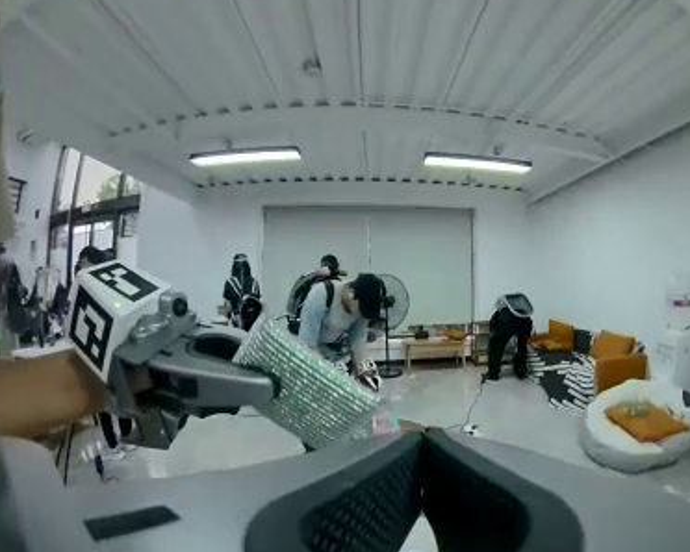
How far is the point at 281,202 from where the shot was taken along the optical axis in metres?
4.533

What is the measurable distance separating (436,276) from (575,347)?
7.704 feet

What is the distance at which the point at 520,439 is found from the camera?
5.640 feet

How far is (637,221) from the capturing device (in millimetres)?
1846

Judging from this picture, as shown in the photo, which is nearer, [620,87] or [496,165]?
[620,87]

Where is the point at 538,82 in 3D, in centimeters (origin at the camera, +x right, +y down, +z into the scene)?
(145.0, -165.7, 168.9)

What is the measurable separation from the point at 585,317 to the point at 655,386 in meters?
1.616

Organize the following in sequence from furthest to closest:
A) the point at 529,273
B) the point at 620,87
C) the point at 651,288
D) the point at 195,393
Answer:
the point at 529,273 → the point at 651,288 → the point at 620,87 → the point at 195,393

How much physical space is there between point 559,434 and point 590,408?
13.96 inches

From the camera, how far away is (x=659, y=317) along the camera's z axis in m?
1.519

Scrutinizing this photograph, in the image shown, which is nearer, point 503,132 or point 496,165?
point 503,132

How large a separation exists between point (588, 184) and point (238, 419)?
483.0cm

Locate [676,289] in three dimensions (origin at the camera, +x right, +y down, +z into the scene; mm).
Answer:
(2539, 58, 1218)

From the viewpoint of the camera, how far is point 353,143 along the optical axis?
3.212 m

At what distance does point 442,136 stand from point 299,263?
9.464ft

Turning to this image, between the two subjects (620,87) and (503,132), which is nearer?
(620,87)

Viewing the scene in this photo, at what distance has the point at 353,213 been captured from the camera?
4.476 meters

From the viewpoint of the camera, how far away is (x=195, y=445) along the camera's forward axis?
2.105 meters

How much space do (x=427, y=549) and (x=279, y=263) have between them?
14.548ft

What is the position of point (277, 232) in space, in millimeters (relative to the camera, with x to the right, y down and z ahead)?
(-1085, -690, 4622)

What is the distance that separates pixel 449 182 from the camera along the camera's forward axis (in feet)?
13.575

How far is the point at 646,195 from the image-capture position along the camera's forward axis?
171.0 centimetres

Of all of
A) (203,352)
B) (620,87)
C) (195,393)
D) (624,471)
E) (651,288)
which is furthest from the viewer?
(651,288)
